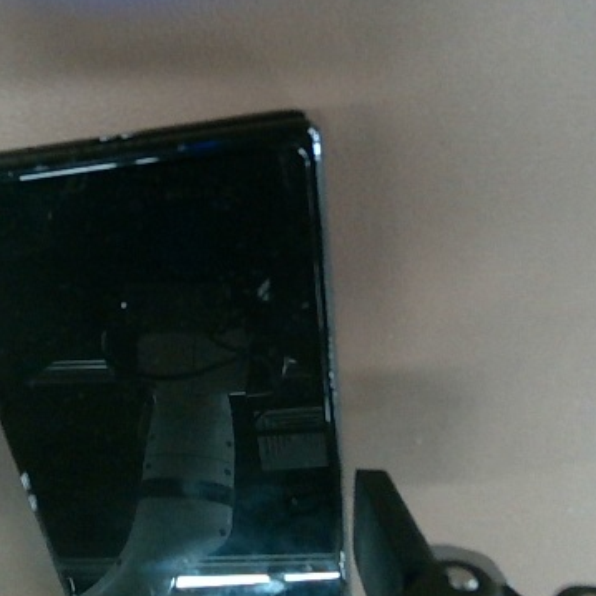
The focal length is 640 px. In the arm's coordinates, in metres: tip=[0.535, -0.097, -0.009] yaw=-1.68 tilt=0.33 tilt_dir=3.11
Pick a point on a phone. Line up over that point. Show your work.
Phone: at (136, 276)
Where the gripper would land: (171, 483)
Error right in the picture ≈ -0.003 m
Error up in the picture ≈ 0.067 m
Picture right, in the arm's axes = (cos(yaw), sin(yaw)) = (cos(-1.68), sin(-1.68)) = (-0.109, -0.994)
Picture up, in the arm's axes = (-sin(yaw), cos(yaw)) = (0.994, -0.109)
Move = error right · picture right + error up · picture up = -0.003 · (-0.109, -0.994) + 0.067 · (0.994, -0.109) = (0.067, -0.004) m
New position = tip + move = (0.535, -0.097) + (0.067, -0.004) = (0.602, -0.101) m
Distance to move = √(0.067² + (-0.004)²) = 0.067 m
Lined up to begin with (within 0.02 m)? 0.067 ≥ 0.02, so no
